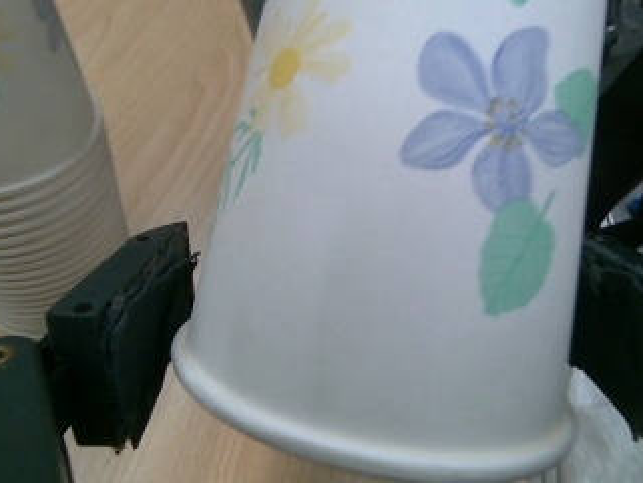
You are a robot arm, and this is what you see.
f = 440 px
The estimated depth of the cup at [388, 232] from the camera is 2.2 inches.
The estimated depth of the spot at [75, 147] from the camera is 5.7 inches.
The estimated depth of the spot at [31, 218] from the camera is 5.8 inches.
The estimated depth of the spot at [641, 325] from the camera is 2.9 inches.
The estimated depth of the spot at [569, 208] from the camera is 2.4 inches.
